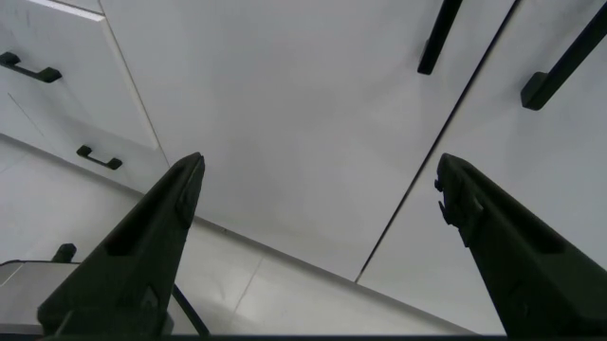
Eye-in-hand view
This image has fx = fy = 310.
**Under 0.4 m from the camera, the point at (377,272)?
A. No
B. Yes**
A.

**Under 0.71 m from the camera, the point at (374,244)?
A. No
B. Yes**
B.

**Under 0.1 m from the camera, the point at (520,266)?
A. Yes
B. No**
A.

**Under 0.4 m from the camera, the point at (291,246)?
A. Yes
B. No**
B.

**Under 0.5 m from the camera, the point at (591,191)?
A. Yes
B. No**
A.

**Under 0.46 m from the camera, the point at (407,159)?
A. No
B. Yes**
B.

